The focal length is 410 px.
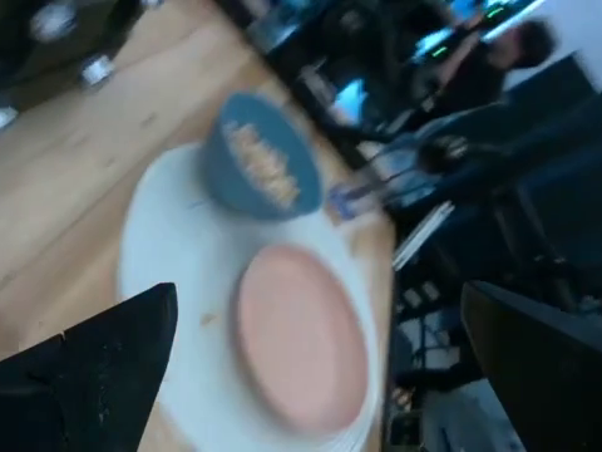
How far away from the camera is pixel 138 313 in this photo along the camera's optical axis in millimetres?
83

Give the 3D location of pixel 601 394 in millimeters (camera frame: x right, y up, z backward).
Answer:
(49, -27, -67)

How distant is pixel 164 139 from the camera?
406 mm

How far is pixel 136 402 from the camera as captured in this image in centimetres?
8.1

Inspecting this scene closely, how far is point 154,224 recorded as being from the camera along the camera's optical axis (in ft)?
1.142

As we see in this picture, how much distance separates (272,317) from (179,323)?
113 millimetres

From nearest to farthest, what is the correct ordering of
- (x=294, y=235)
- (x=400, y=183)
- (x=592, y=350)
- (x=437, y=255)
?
1. (x=592, y=350)
2. (x=294, y=235)
3. (x=400, y=183)
4. (x=437, y=255)

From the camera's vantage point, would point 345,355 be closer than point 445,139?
Yes

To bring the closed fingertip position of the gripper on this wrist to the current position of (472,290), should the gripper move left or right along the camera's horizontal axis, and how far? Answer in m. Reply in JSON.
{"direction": "right", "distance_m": 0.038}

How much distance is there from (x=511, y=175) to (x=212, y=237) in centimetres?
56.7

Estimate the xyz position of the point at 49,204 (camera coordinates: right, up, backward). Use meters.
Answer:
(-0.186, 0.016, -0.290)

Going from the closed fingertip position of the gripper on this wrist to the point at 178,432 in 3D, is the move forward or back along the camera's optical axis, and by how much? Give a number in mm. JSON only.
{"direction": "forward", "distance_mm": 178}

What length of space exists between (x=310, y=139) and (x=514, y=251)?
20.09 inches

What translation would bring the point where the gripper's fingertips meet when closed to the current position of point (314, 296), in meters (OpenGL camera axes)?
(0.010, -0.063, -0.367)

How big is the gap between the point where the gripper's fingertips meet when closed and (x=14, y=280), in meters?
0.239

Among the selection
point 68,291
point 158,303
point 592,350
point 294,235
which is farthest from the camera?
point 294,235

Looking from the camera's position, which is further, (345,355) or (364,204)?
(364,204)

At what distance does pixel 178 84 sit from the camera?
0.462m

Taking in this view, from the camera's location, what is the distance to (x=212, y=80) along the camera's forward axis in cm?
52.4

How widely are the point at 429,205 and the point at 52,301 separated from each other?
669 mm

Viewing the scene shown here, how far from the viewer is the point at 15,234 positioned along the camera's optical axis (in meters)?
0.264

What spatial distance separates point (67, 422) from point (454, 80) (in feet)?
2.084

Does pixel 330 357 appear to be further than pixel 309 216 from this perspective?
No

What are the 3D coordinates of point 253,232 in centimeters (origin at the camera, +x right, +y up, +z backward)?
(-5.2, -0.8, -44.9)

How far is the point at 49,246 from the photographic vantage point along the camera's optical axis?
27.8 cm

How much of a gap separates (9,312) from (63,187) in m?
0.102

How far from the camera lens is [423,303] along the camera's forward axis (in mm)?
908
